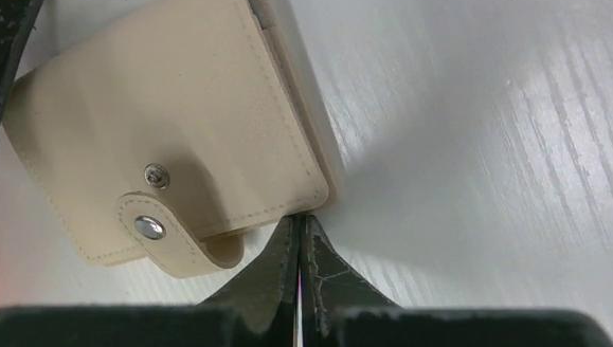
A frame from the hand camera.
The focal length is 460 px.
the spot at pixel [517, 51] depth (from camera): 11.7 cm
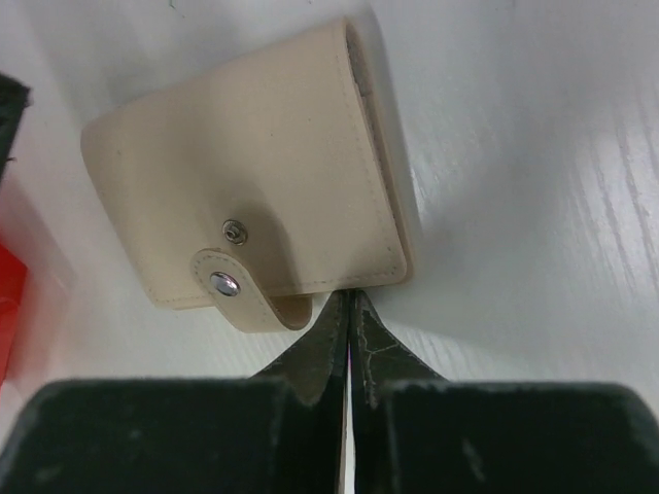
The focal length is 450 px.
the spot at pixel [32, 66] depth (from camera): 18.1 cm
